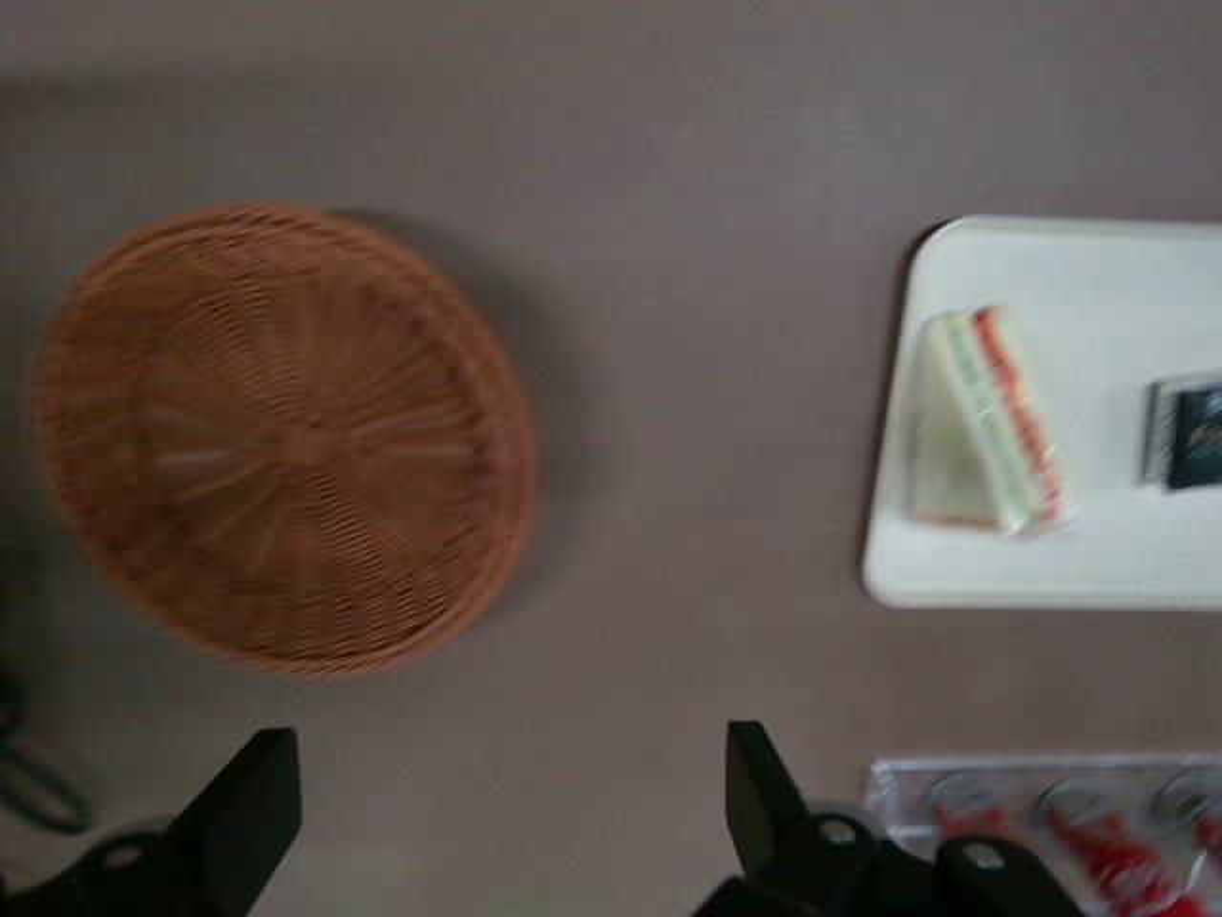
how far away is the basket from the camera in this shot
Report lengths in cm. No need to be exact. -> 47 centimeters
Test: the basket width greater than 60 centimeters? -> no
